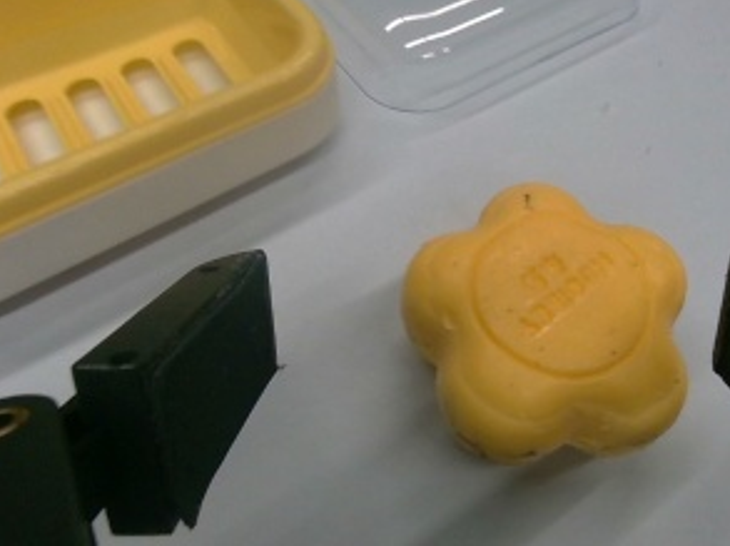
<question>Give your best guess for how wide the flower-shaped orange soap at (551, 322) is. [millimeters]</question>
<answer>57 mm</answer>
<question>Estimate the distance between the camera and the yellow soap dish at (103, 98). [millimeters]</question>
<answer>172 mm</answer>
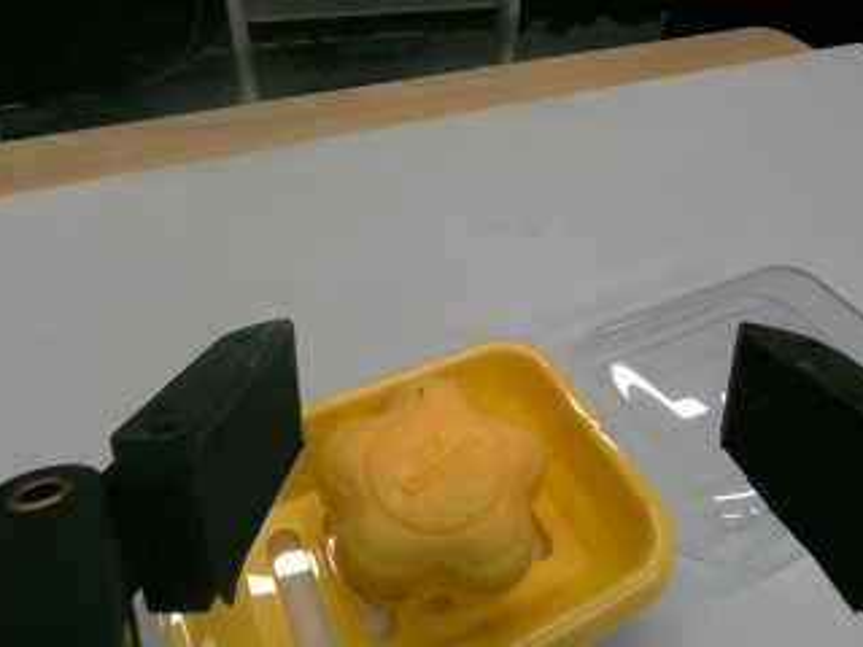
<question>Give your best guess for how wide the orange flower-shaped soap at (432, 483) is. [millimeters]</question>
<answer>60 mm</answer>
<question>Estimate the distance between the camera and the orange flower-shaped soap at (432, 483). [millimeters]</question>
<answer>153 mm</answer>
